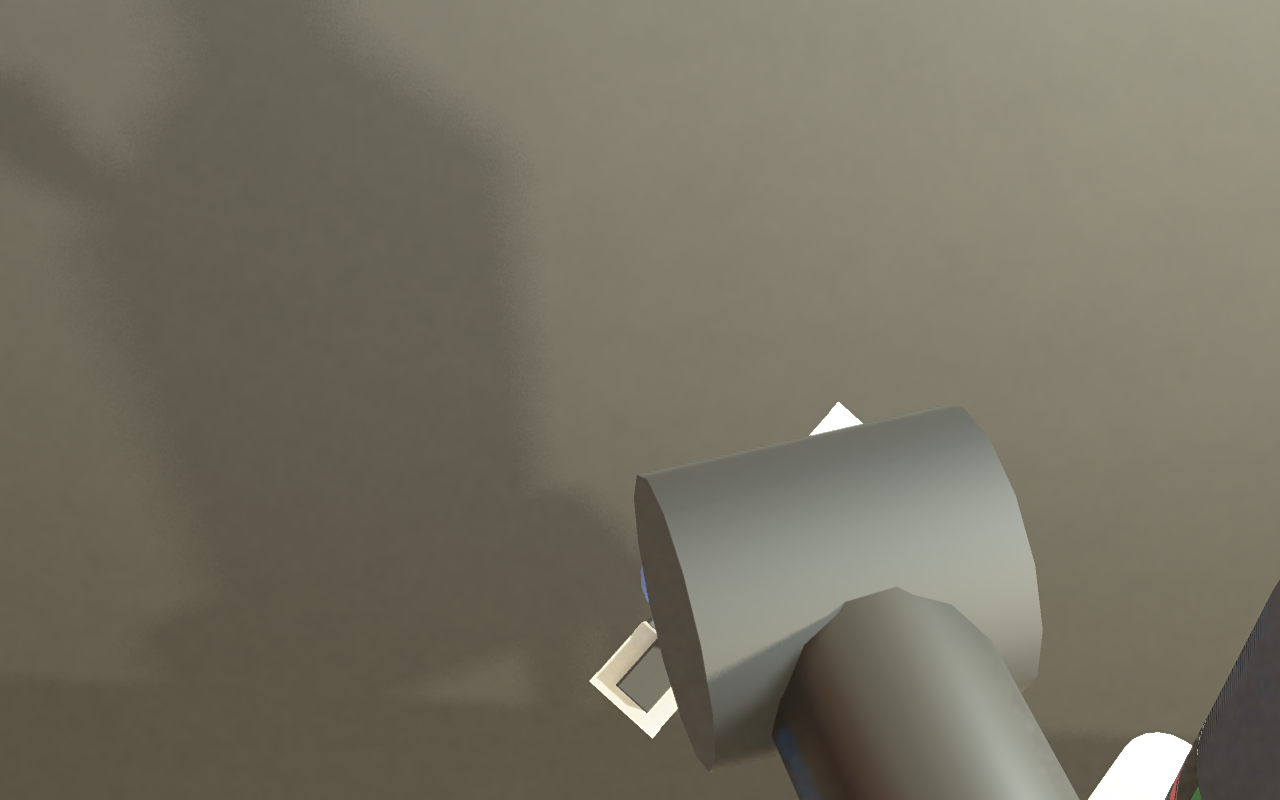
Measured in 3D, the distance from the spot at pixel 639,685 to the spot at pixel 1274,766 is 18cm.
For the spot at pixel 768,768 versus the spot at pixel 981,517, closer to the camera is the spot at pixel 981,517.
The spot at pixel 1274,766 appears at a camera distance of 51cm.
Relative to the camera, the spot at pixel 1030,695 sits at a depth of 143cm.
